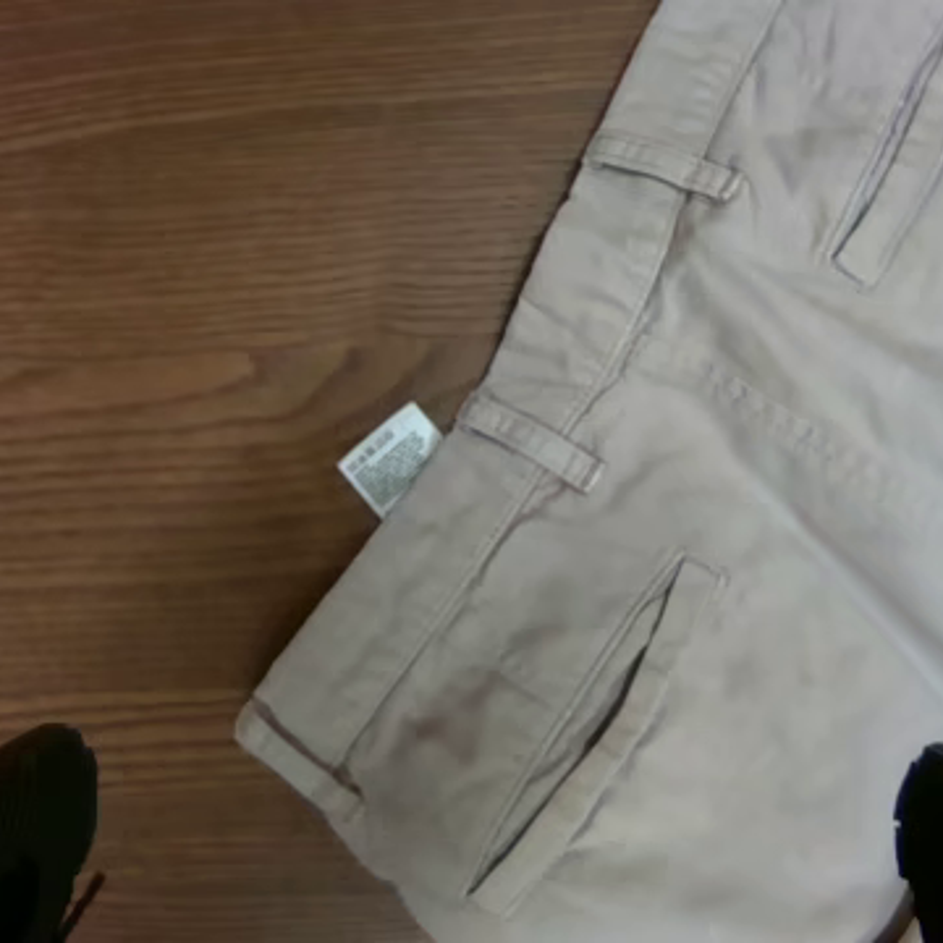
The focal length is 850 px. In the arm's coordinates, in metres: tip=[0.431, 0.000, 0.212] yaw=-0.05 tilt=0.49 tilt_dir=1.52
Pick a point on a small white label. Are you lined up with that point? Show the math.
Small white label: at (381, 467)
Spot straight below the gripper: (498, 583)
Gap right in the image ≈ -0.044 m
Gap up in the image ≈ 0.042 m
Image right, in the arm's axes = (cos(yaw), sin(yaw)) = (cos(-0.05), sin(-0.05)) = (0.999, -0.050)
Image up, in the arm's axes = (-sin(yaw), cos(yaw)) = (0.050, 0.999)
Move = gap right · image right + gap up · image up = -0.044 · (0.999, -0.050) + 0.042 · (0.050, 0.999) = (-0.042, 0.044) m
Target = tip + move = (0.431, 0.000) + (-0.042, 0.044) = (0.389, 0.044) m
Distance to move = √((-0.042)² + 0.044²) = 0.061 m
Lined up (within 0.02 m)? 0.061 ≥ 0.02, so no
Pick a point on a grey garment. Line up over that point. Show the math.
Grey garment: at (876, 488)
Spot straight below the gripper: (498, 583)
Gap right in the image ≈ 0.139 m
Gap up in the image ≈ 0.037 m
Image right, in the arm's axes = (cos(yaw), sin(yaw)) = (cos(-0.05), sin(-0.05)) = (0.999, -0.050)
Image up, in the arm's axes = (-sin(yaw), cos(yaw)) = (0.050, 0.999)
Move = gap right · image right + gap up · image up = 0.139 · (0.999, -0.050) + 0.037 · (0.050, 0.999) = (0.141, 0.030) m
Target = tip + move = (0.431, 0.000) + (0.141, 0.030) = (0.572, 0.030) m
Distance to move = √(0.141² + 0.030²) = 0.144 m
Already lined up (within 0.02 m)? 0.144 ≥ 0.02, so no
